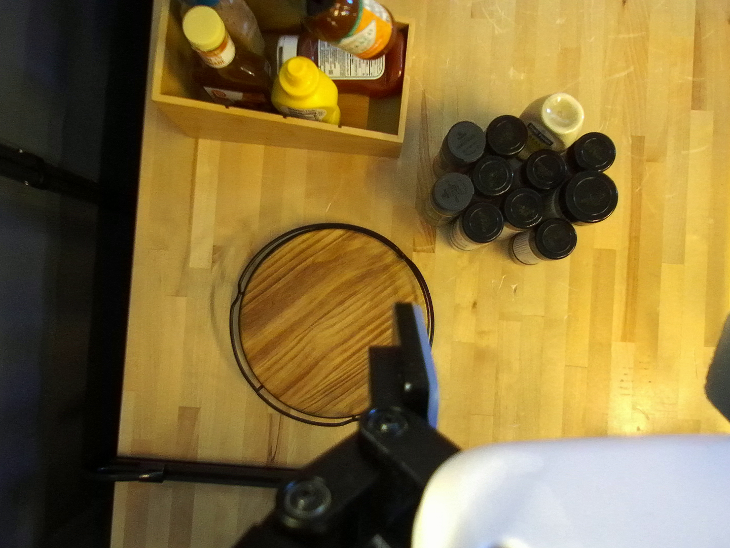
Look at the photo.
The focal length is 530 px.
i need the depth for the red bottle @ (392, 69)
Estimated at 625 mm.
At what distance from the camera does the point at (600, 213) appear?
About 553 mm.
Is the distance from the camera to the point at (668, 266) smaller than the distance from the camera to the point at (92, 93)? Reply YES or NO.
YES.
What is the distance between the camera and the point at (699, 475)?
The point at (699, 475) sits about 75 mm away.
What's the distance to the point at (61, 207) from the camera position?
Maybe 765 mm.
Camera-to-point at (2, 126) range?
I'd estimate 656 mm.
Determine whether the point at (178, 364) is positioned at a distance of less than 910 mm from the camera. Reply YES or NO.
YES.
